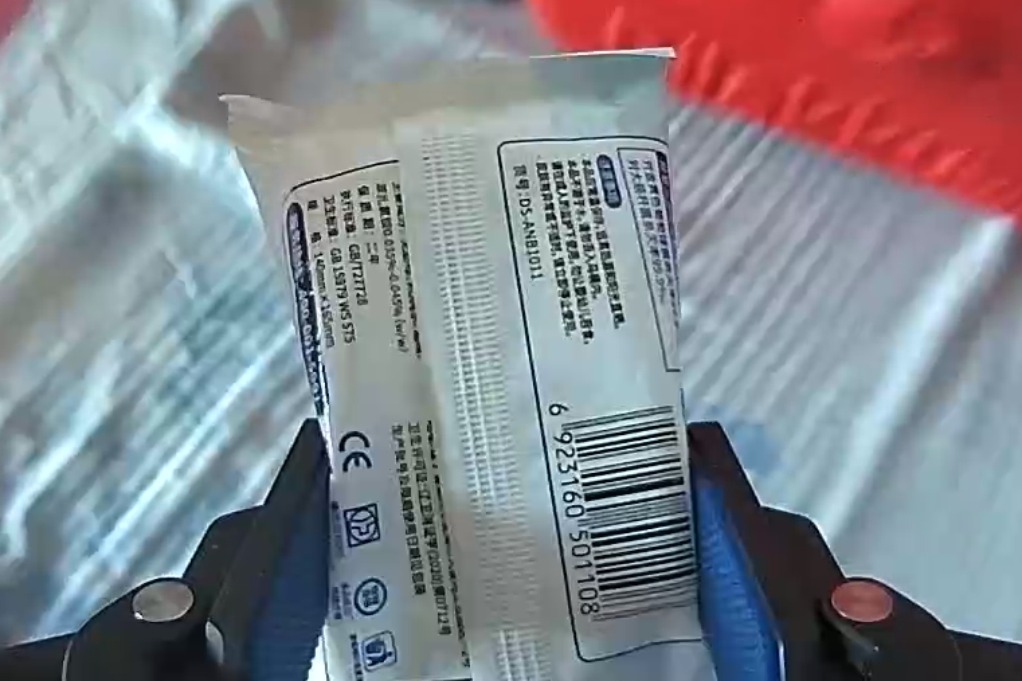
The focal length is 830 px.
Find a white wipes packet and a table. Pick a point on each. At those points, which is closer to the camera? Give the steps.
White wipes packet: at (489, 383), depth ≈ 10.7 cm
Table: at (1001, 383), depth ≈ 26.7 cm
Comparison: 10.7 < 26.7
Answer: white wipes packet
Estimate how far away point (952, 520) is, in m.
0.240
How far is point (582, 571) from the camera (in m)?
0.101
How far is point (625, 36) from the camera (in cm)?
31.6
